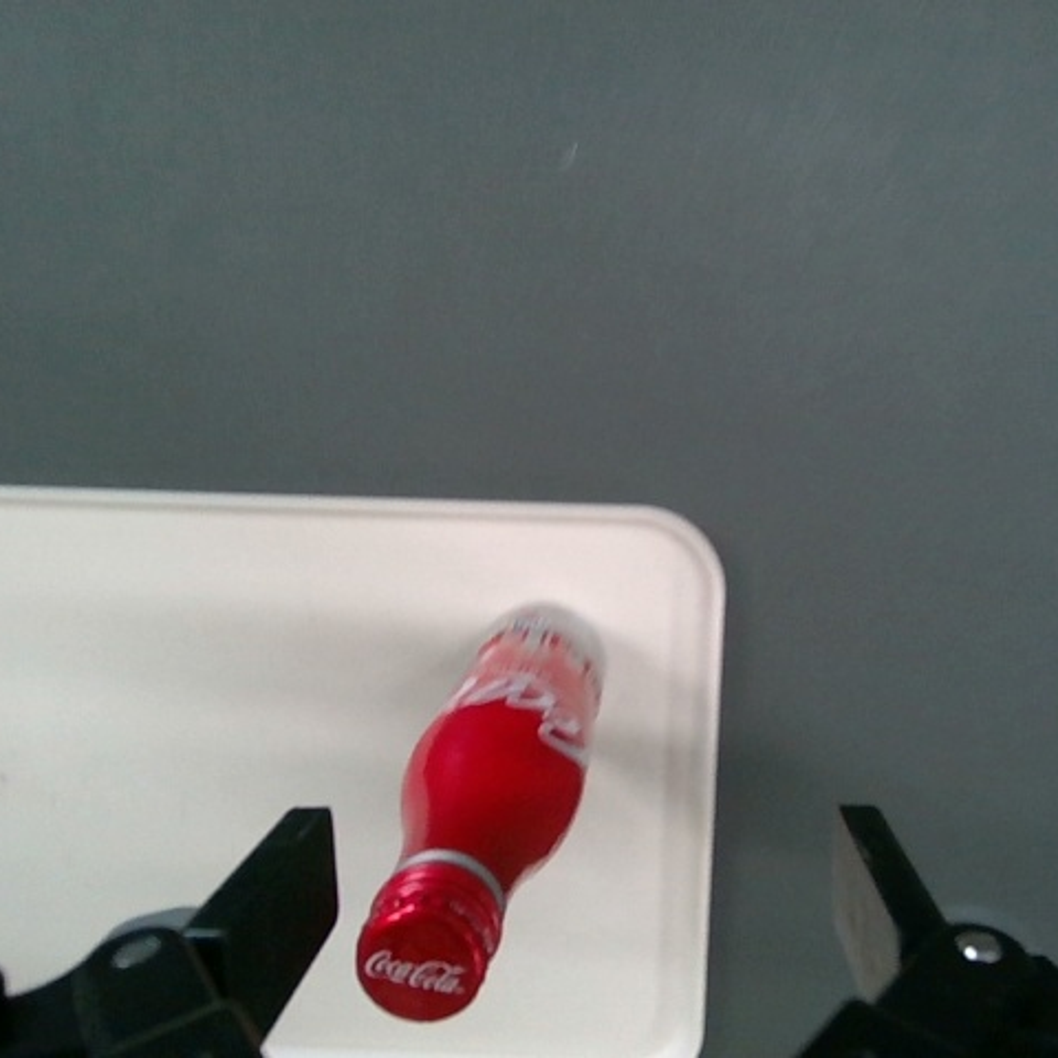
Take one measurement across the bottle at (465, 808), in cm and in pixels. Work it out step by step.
Physical size ≈ 4.3 cm
Edge pixels: (406, 779), (554, 852)
Apparent size = √((554 - 406)² + (852 - 779)²) = 165 px
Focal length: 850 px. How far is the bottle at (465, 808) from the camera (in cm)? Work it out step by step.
Distance from the camera = focal length × physical size / apparent size = 850 × 4.3 / 165 = 22.2 cm
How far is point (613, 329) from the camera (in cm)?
32.4
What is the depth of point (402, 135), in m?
0.312
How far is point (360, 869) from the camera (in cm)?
36.0
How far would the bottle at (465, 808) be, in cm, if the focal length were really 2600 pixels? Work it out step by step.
Distance from the camera = focal length × physical size / apparent size = 2600 × 4.3 / 165 = 67.8 cm
